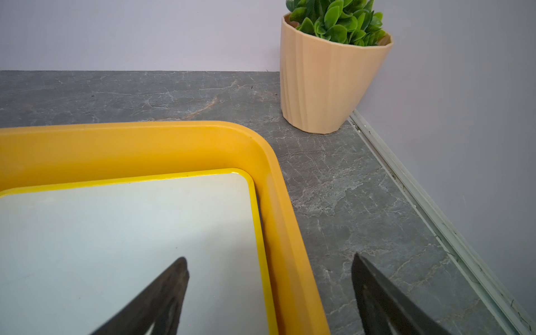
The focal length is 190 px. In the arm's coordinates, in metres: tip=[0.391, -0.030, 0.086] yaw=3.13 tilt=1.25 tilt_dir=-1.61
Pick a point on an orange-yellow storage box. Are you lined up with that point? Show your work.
Orange-yellow storage box: at (145, 145)
Spot straight below the gripper: (263, 304)
Gap right in the picture ≈ -0.110 m
Gap up in the picture ≈ 0.096 m
Picture right, in the arm's axes = (cos(yaw), sin(yaw)) = (cos(3.13), sin(3.13)) = (-1.000, 0.012)
Picture up, in the arm's axes = (-sin(yaw), cos(yaw)) = (-0.012, -1.000)
Move = gap right × picture right + gap up × picture up = -0.110 × (-1.000, 0.012) + 0.096 × (-0.012, -1.000) = (0.109, -0.097) m
Goal = tip + move = (0.391, -0.030) + (0.109, -0.097) = (0.500, -0.127) m
Distance to move = √(0.109² + (-0.097)²) = 0.146 m
Lined up (within 0.02 m)? 0.146 ≥ 0.02, so no
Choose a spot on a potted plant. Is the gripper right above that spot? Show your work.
Potted plant: at (330, 72)
Spot straight below the gripper: (263, 304)
Gap right in the picture ≈ 0.066 m
Gap up in the picture ≈ 0.187 m
Picture right, in the arm's axes = (cos(yaw), sin(yaw)) = (cos(3.13), sin(3.13)) = (-1.000, 0.012)
Picture up, in the arm's axes = (-sin(yaw), cos(yaw)) = (-0.012, -1.000)
Move = gap right × picture right + gap up × picture up = 0.066 × (-1.000, 0.012) + 0.187 × (-0.012, -1.000) = (-0.068, -0.186) m
Goal = tip + move = (0.391, -0.030) + (-0.068, -0.186) = (0.323, -0.216) m
Distance to move = √((-0.068)² + (-0.186)²) = 0.198 m
Lined up (within 0.02 m)? 0.198 ≥ 0.02, so no
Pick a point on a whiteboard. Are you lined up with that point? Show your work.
Whiteboard: at (115, 247)
Spot straight below the gripper: (263, 304)
Gap right in the picture ≈ -0.106 m
Gap up in the picture ≈ 0.023 m
Picture right, in the arm's axes = (cos(yaw), sin(yaw)) = (cos(3.13), sin(3.13)) = (-1.000, 0.012)
Picture up, in the arm's axes = (-sin(yaw), cos(yaw)) = (-0.012, -1.000)
Move = gap right × picture right + gap up × picture up = -0.106 × (-1.000, 0.012) + 0.023 × (-0.012, -1.000) = (0.106, -0.024) m
Goal = tip + move = (0.391, -0.030) + (0.106, -0.024) = (0.497, -0.054) m
Distance to move = √(0.106² + (-0.024)²) = 0.109 m
Lined up (within 0.02 m)? 0.109 ≥ 0.02, so no
